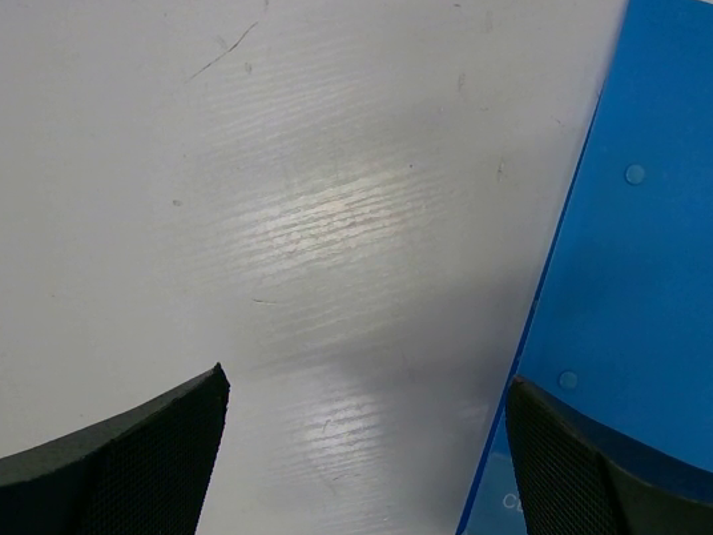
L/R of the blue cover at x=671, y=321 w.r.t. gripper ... right
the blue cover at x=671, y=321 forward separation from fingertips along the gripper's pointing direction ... 6 cm
